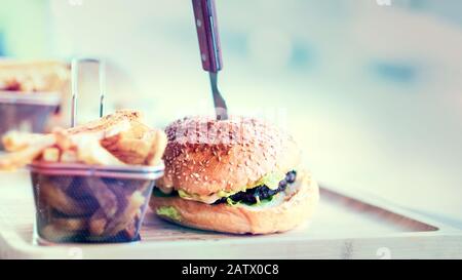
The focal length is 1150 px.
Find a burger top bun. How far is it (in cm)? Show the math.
Location: (225, 154)
Endpoints: (164, 160), (298, 148)
Apparent size = √((298 − 164)² + (160 − 148)²) = 135 px
Real size ≈ 9.8 cm
Distance = focal length × real size ÷ apparent size = 1150 × 9.8 ÷ 135 = 83.5 cm
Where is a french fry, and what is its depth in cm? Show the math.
Location: (130, 144)
Endpoints: (109, 151), (154, 135)
Apparent size = √((154 − 109)² + (151 − 135)²) = 48 px
Real size ≈ 3.0 cm
Distance = focal length × real size ÷ apparent size = 1150 × 3.0 ÷ 48 = 71.9 cm
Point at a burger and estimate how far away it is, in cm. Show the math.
Location: (234, 176)
Endpoints: (166, 166), (318, 191)
Apparent size = √((318 − 166)² + (191 − 166)²) = 154 px
Real size ≈ 11.2 cm
Distance = focal length × real size ÷ apparent size = 1150 × 11.2 ÷ 154 = 83.6 cm
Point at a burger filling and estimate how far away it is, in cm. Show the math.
Location: (247, 194)
Endpoints: (154, 194), (295, 181)
Apparent size = √((295 − 154)² + (194 − 181)²) = 142 px
Real size ≈ 10.3 cm
Distance = focal length × real size ÷ apparent size = 1150 × 10.3 ÷ 142 = 83.4 cm
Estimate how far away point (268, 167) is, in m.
0.842
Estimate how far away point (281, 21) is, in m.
0.852
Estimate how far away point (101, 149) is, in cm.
70.3
